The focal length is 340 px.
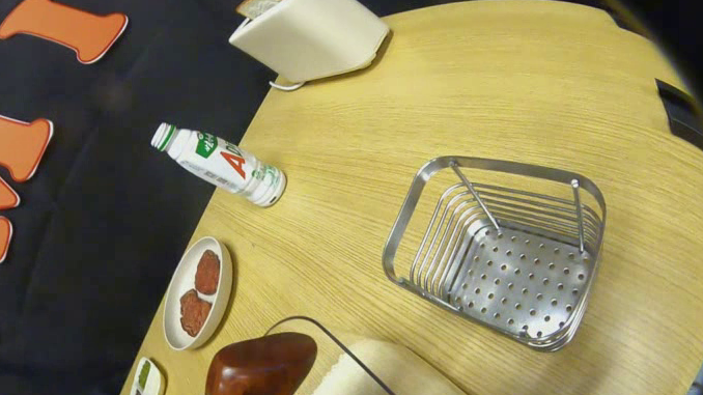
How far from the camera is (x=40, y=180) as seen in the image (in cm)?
45.9

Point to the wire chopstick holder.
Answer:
(501, 247)

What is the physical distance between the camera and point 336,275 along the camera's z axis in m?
0.321

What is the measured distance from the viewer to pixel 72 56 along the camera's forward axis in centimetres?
45.5

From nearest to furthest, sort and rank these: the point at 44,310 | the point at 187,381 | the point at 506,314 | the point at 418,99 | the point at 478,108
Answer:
1. the point at 506,314
2. the point at 478,108
3. the point at 418,99
4. the point at 187,381
5. the point at 44,310

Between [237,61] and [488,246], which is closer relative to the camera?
[488,246]

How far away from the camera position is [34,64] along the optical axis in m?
0.400

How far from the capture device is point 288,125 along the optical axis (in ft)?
1.749

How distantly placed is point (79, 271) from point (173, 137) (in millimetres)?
514

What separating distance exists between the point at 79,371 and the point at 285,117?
3.028ft

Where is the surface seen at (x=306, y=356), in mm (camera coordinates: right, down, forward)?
(-10, 49, 81)

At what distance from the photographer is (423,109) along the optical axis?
1.116 feet

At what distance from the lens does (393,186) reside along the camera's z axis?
32.6 centimetres

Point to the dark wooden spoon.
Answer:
(251, 387)

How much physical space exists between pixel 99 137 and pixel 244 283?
48.1cm

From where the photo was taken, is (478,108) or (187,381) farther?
(187,381)

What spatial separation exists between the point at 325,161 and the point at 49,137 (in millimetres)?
564

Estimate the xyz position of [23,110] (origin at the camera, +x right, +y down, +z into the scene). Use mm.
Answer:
(-615, -258, 405)

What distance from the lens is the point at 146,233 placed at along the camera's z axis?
0.645m
